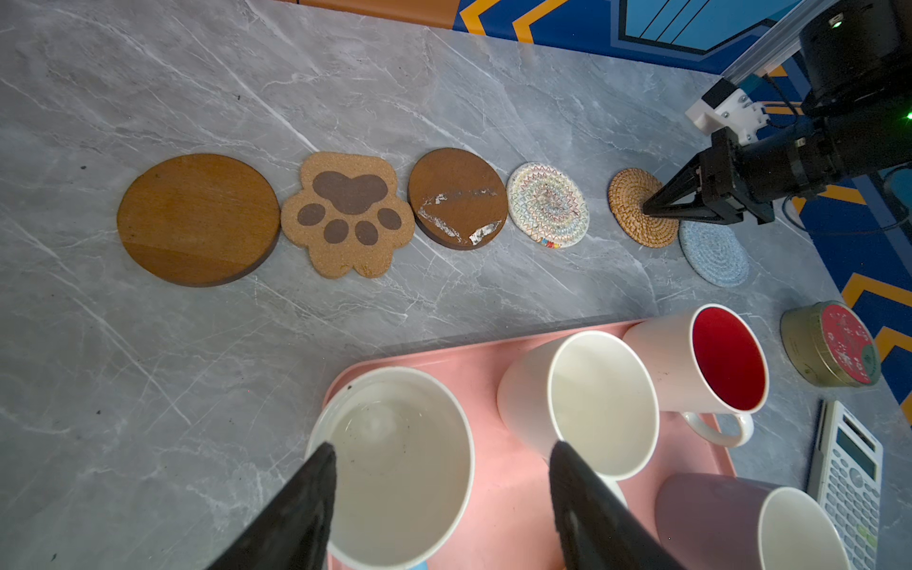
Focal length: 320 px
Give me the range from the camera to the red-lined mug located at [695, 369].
25.4 centimeters
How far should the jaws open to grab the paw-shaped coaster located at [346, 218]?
11.7 centimeters
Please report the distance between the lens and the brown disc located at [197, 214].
25.8 centimeters
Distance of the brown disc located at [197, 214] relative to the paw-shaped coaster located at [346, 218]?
11.5 centimeters
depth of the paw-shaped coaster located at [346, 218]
29.7 centimeters
